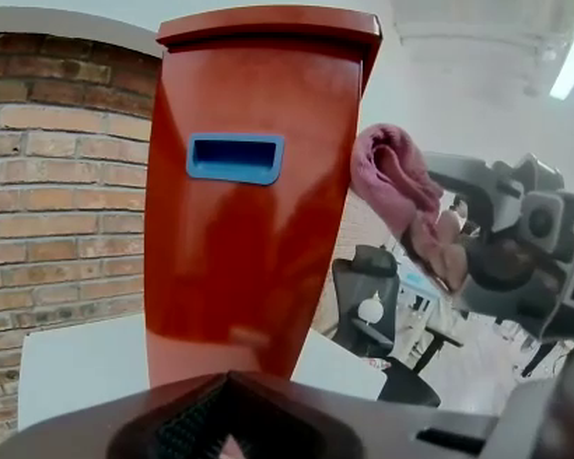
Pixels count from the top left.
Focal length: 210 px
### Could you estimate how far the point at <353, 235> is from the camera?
That's 176.8 cm.

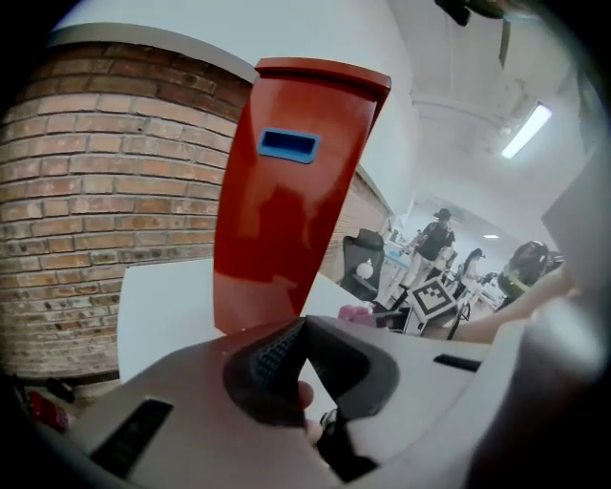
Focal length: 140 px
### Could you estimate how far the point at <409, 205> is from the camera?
That's 299.2 cm.

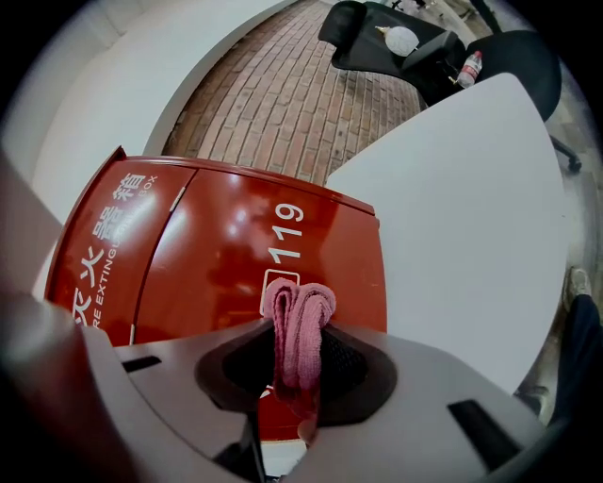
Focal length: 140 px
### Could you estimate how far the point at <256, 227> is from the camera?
That's 15.5 cm.

